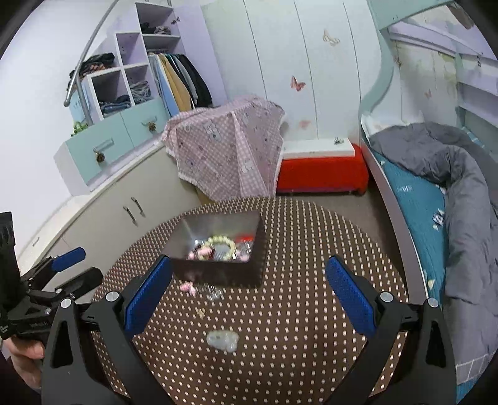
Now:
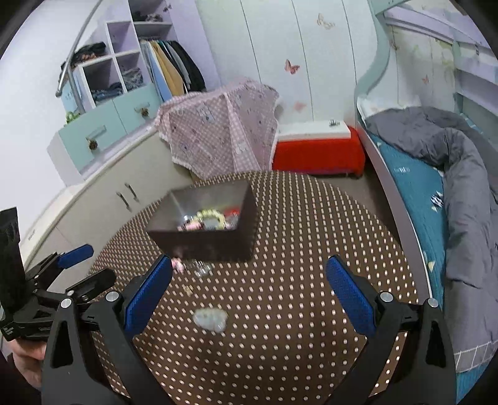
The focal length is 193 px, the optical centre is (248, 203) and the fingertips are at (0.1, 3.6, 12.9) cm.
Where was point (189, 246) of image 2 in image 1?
[201, 271]
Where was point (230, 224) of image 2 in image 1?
[240, 251]
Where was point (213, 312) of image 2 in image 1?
[226, 333]
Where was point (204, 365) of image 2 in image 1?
[216, 381]
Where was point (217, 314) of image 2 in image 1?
[229, 335]
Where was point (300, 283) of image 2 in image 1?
[306, 308]
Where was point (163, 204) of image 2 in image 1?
[175, 229]
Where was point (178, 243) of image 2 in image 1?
[190, 268]
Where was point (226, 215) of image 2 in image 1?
[236, 241]
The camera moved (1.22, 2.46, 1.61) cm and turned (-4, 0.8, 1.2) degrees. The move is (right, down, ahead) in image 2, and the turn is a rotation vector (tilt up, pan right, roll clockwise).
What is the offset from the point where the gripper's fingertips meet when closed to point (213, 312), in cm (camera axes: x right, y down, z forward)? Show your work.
In image 1: (226, 333)
Lens distortion: large, but it has little effect on this depth
Corrected for the turn = (226, 333) rotated by (4, -0.8, -1.2) degrees = (227, 315)
Parallax in x = 227 - 213 = 14 px
Pixels from centre = 227 - 248 = -21 px
Depth = (focal length * move right - pixels from centre * move ahead) / parallax = (193 * 1.22 - (-21) * 1.61) / 14 = (235.46 - (-33.81)) / 14 = 269.27 / 14 = 19.2 cm
Right of the camera ~ -3.9 cm
Down from the camera ~ 12.4 cm
From the fingertips = (right, down, depth) - fingertips = (-3.9, 12.4, 19.2) - (0.1, 3.6, 12.9) = (-4.0, 8.8, 6.3) cm
If I closed now, would that point be between the fingertips? no
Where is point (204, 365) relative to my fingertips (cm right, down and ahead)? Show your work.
In image 1: (216, 381)
Lens distortion: too large to triangulate
Depth by eye ~ 14.9 cm
Right of the camera ~ -4.7 cm
Down from the camera ~ 17.6 cm
From the fingertips = (right, down, depth) - fingertips = (-4.7, 17.6, 14.9) - (0.1, 3.6, 12.9) = (-4.8, 14.0, 2.0) cm
If I closed now, would that point be between the fingertips? no
